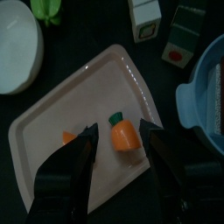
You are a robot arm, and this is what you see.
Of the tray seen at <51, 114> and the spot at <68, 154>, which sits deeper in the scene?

The tray seen at <51, 114> is the more distant one.

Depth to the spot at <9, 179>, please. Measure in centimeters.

22 centimeters.

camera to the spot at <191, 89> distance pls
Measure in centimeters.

16 centimeters from the camera.

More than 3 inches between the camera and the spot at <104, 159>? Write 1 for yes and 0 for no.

1

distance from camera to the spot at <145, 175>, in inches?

Approximately 8 inches.

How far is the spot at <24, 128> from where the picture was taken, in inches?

I'd say 9 inches.

